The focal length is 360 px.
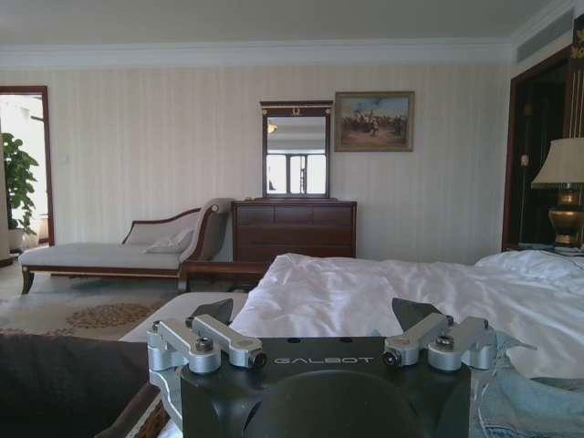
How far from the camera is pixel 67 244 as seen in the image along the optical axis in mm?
3704

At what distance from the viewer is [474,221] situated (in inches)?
145.81

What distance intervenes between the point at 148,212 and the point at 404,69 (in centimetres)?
305.0

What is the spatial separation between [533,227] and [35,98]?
5484mm

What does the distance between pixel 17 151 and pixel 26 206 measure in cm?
73.4

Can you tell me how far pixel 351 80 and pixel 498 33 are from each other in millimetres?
1441

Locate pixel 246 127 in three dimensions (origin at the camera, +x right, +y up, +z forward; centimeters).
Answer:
(-49.0, 99.8, 373.4)

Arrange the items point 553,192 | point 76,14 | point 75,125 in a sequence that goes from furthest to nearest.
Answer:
point 75,125 → point 553,192 → point 76,14

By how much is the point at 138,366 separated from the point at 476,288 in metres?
1.153

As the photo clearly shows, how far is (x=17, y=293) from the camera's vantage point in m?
3.241

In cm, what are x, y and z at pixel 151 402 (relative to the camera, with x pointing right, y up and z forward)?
(-21.8, -27.3, 54.3)

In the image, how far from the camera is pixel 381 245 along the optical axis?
377.2 centimetres

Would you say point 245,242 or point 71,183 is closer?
point 245,242

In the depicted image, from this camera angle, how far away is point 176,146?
12.402 feet

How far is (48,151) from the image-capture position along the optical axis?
12.605ft

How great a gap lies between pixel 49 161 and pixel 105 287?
1578 mm

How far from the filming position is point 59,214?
3894 mm

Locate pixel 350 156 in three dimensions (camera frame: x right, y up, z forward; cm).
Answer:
(58.6, 69.0, 371.4)

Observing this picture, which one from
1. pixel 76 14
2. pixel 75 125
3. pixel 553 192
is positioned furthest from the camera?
pixel 75 125

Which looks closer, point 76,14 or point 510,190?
point 76,14

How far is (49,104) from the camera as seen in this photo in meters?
3.800

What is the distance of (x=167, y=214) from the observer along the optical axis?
3.843 metres

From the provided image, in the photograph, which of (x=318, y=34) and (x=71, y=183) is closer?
(x=318, y=34)
